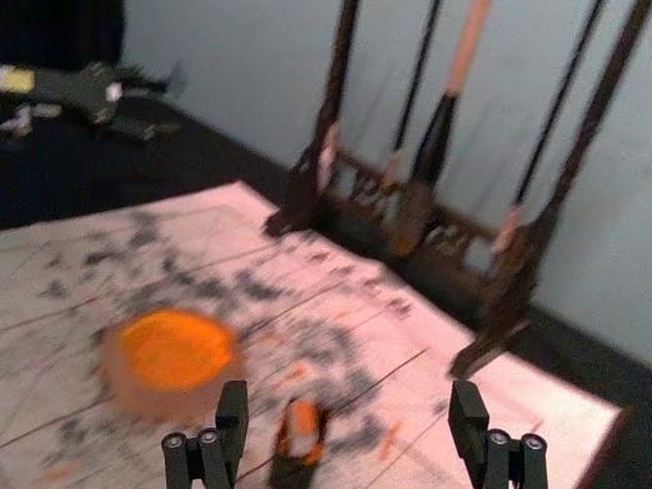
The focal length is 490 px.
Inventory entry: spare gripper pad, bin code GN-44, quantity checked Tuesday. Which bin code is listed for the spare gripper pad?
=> The spare gripper pad is listed under bin code GN-44.
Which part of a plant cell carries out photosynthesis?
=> The chloroplast.
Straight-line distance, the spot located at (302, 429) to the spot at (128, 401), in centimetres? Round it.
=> ~13 centimeters
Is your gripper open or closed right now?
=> It's open.
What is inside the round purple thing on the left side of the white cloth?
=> It's orange, not purple.
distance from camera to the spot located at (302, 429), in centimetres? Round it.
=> Roughly 25 centimeters from the viewpoint.
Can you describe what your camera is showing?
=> A blurry view of a table with a dark-patterned white cloth, a round orange item, a small orange and dark object, and a dark rack holding upright long-handled tools against a pale wall.
